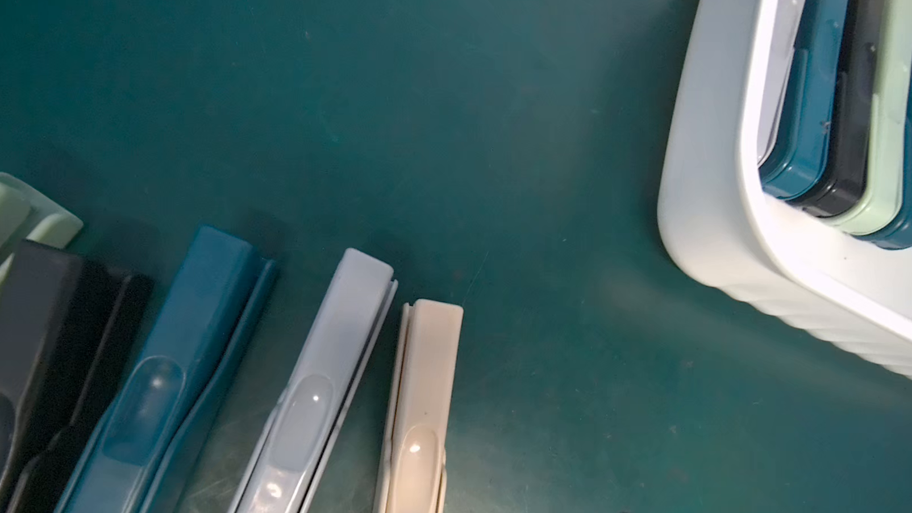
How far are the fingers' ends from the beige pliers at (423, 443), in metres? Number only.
0.055

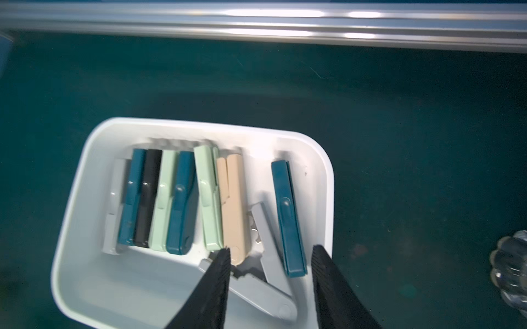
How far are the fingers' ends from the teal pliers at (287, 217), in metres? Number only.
0.154

